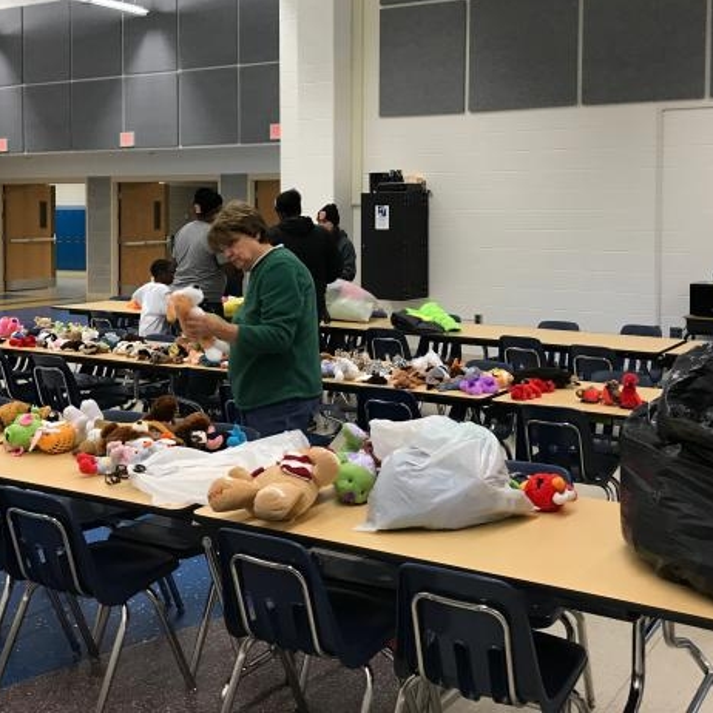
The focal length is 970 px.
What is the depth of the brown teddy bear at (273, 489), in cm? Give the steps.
Edges: (207, 505), (339, 466)
Actual span ≈ 40.4 cm
Span in pixels = √((339 − 207)² + (505 − 466)²) = 138 px
Distance from the camera = focal length × actual span / span in pixels = 970 × 40.4 / 138 = 284.0 cm
